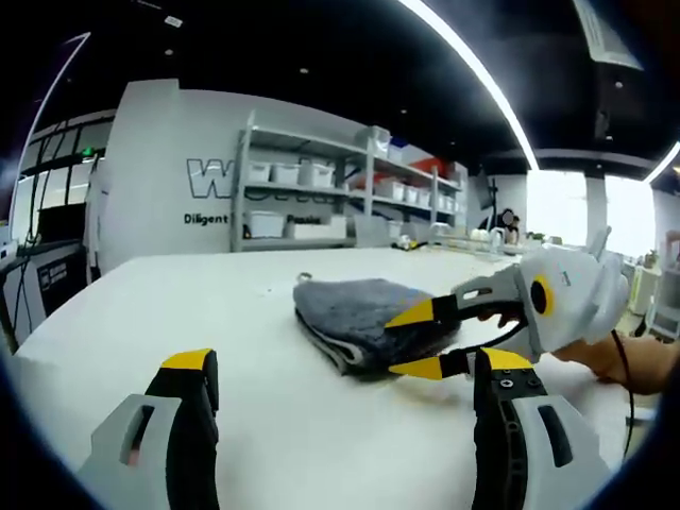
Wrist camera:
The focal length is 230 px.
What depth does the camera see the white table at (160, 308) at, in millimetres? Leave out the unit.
278
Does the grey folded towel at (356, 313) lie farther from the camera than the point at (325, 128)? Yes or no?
no
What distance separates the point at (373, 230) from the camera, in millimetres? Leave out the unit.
2508
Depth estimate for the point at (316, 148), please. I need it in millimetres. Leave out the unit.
2543
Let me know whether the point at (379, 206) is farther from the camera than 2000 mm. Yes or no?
yes
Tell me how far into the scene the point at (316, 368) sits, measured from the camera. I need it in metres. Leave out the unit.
0.206
